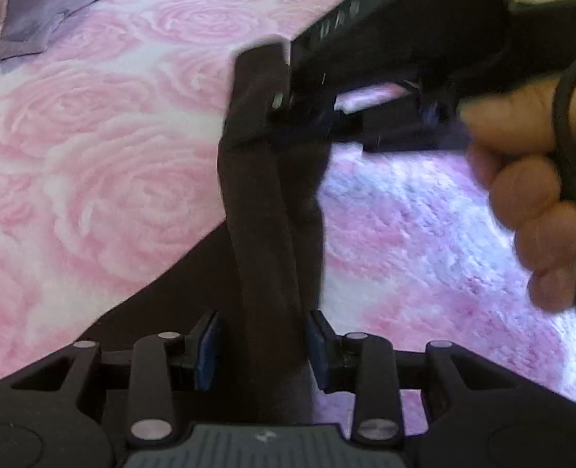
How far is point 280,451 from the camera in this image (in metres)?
0.057

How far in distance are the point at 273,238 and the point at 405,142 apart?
0.076 meters

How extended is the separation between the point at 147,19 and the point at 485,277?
396 millimetres

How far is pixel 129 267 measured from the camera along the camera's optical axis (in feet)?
0.612

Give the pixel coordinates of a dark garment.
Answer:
[266, 216]

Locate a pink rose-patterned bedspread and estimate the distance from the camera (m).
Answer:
(12, 164), 0.210 m

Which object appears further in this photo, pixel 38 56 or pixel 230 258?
pixel 38 56

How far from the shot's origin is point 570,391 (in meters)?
0.165

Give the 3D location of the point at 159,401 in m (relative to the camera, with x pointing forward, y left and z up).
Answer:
(0.069, 0.025, -0.033)

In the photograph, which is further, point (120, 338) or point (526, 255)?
point (120, 338)

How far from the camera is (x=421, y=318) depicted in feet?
0.620

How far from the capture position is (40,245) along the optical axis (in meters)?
0.182

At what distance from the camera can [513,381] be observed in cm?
7.4

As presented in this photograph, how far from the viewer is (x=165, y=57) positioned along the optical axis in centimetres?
30.8

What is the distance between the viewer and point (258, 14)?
387mm

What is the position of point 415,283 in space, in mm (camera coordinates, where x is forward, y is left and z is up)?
(203, -70, -27)

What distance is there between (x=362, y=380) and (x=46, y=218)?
0.195 meters

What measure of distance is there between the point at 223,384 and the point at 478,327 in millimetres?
137

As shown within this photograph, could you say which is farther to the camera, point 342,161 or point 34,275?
point 342,161
